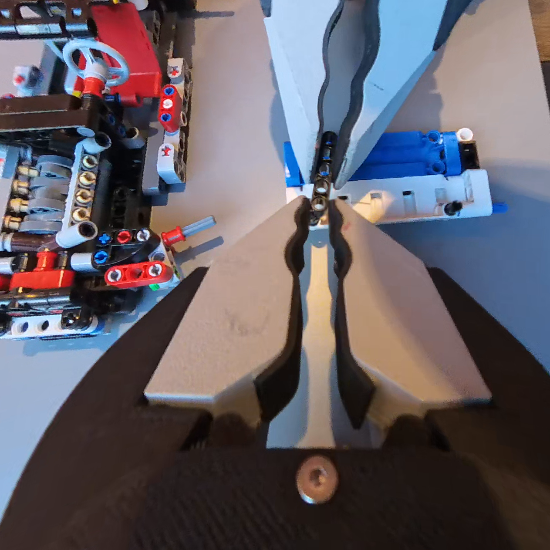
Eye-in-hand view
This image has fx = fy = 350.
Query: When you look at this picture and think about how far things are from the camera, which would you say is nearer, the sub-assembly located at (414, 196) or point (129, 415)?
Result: point (129, 415)
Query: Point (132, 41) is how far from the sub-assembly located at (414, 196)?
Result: roughly 154 millimetres
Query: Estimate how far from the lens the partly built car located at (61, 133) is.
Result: roughly 140 millimetres
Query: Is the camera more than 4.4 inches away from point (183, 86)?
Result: yes
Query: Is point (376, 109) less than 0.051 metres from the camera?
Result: no
